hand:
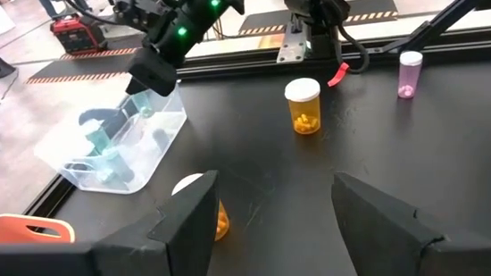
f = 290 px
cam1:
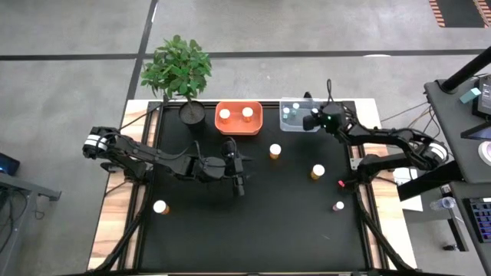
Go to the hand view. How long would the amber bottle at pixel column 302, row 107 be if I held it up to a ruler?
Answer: 77 mm
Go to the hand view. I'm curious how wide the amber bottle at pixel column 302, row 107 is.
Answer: 41 mm
